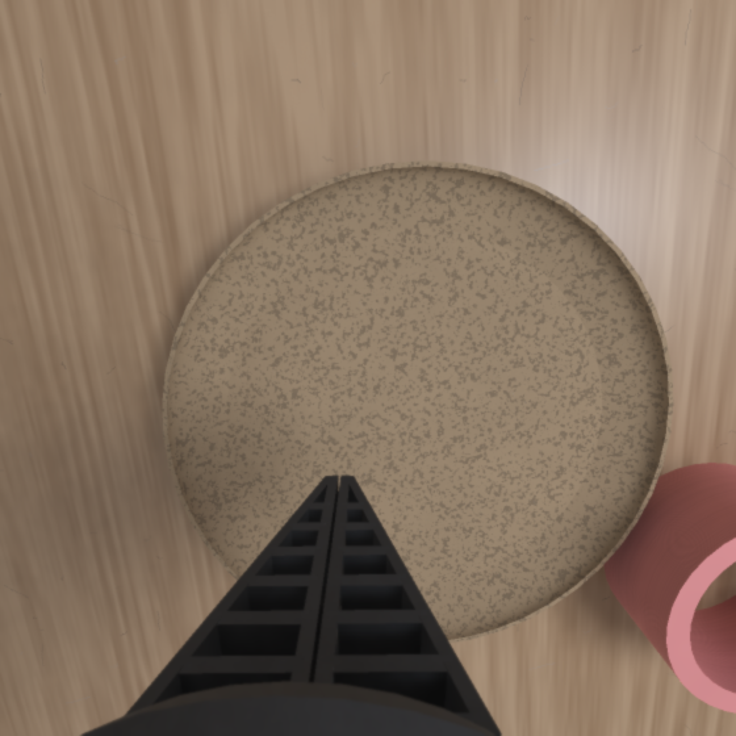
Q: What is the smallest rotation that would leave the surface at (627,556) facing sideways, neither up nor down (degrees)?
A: 0 deg.
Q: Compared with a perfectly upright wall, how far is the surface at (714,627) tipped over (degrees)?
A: 0 deg.
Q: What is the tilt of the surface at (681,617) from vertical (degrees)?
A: 90 deg.
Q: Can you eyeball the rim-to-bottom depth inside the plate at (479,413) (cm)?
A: 1.4 centimeters.
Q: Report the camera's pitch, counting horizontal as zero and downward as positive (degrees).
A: 77 deg.
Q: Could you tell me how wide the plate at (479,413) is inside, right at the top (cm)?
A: 21.5 centimeters.
